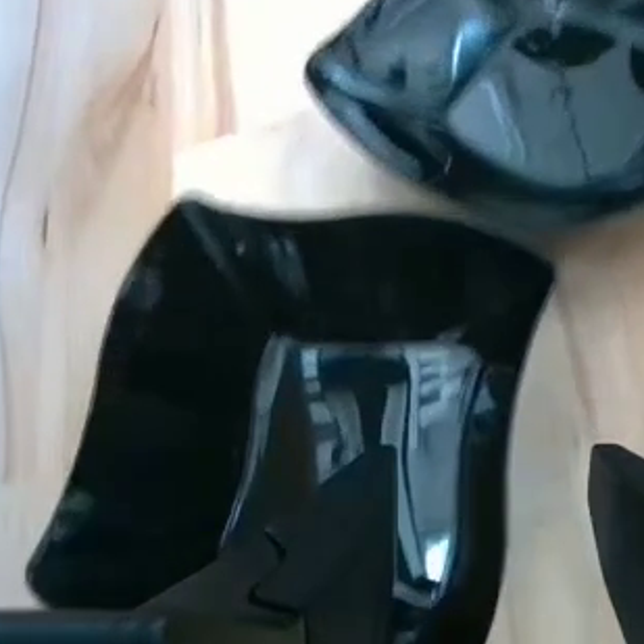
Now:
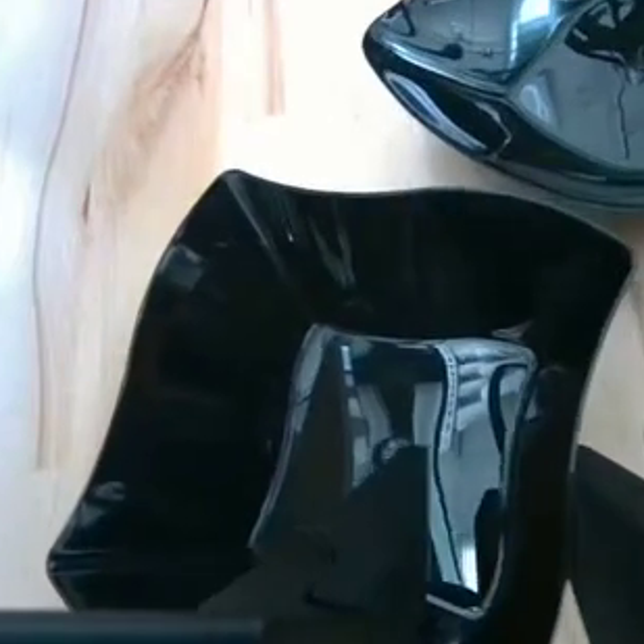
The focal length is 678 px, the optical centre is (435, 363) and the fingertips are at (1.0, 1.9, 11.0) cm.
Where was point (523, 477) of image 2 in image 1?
[472, 471]
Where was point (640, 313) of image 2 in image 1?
[567, 318]
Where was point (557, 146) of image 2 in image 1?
[492, 165]
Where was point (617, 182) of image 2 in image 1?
[544, 197]
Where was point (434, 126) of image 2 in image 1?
[377, 149]
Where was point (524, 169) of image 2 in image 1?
[462, 186]
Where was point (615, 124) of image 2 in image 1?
[544, 143]
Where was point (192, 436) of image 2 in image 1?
[158, 447]
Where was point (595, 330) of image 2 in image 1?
[524, 335]
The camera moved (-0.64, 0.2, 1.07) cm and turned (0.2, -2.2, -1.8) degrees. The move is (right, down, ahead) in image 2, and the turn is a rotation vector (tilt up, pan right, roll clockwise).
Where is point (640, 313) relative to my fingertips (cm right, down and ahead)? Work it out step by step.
In image 1: (567, 318)
Lens distortion: small
Corrected for the turn = (567, 318) rotated by (-0.2, 2.2, 1.8) degrees = (596, 325)
Shift in x = 596 − 640 = -44 px
Pixels from centre = 596 − 435 = 161 px
Depth = (focal length × move right − pixels from centre × move ahead) / shift = (678 × (-0.64) − 161 × 1.07) / (-44) = (-433.92 − 172.27) / (-44) = -606.19 / (-44) = 13.8 cm
Right of the camera = (x − centre x) × depth / focal length = (640 − 435) × 13.8 / 678 = 4.2 cm
Down from the camera = (y − centre y) × depth / focal length = (313 − 363) × 13.8 / 678 = -1.0 cm
Offset = (right, down, depth) − fingertips = (4.2, -1.0, 13.8) − (1.0, 1.9, 11.0) = (3.2, -2.9, 2.8) cm
Between the fingers? no
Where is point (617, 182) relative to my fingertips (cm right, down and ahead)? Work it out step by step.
In image 1: (544, 197)
Lens distortion: small
Corrected for the turn = (544, 197) rotated by (-0.2, 2.2, 1.8) degrees = (576, 202)
Shift in x = 576 − 617 = -41 px
Pixels from centre = 576 − 435 = 141 px
Depth = (focal length × move right − pixels from centre × move ahead) / shift = (678 × (-0.64) − 141 × 1.07) / (-41) = (-433.92 − 150.87) / (-41) = -584.79 / (-41) = 14.3 cm
Right of the camera = (x − centre x) × depth / focal length = (617 − 435) × 14.3 / 678 = 3.8 cm
Down from the camera = (y − centre y) × depth / focal length = (182 − 363) × 14.3 / 678 = -3.8 cm
Offset = (right, down, depth) − fingertips = (3.8, -3.8, 14.3) − (1.0, 1.9, 11.0) = (2.8, -5.7, 3.3) cm
Between the fingers? no
